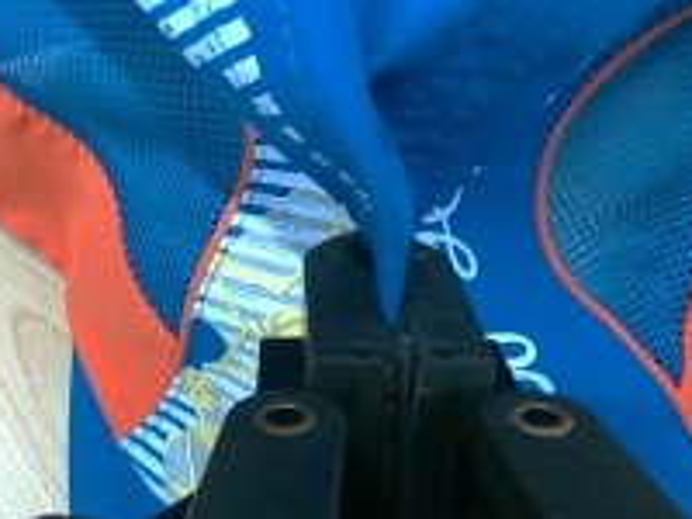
Query: Which is at less depth: the point at (43, 223) or the point at (344, 316)?
Result: the point at (344, 316)
Query: Which is at less depth: the point at (98, 185) or the point at (461, 399)?
Result: the point at (461, 399)
Query: Which is at less depth: the point at (39, 427) or the point at (153, 247)?
Result: the point at (153, 247)
Query: The point at (160, 174) is how far from the camera in cm?
Result: 13.2 cm
Query: Find the real distance, not the image one, between the point at (98, 185) and the point at (344, 316). Report lengths in cm.
Result: 7.5 cm
Query: Please determine how far apart the point at (160, 174) and the point at (43, 223) are. Report lengths in cm.
Result: 4.9 cm
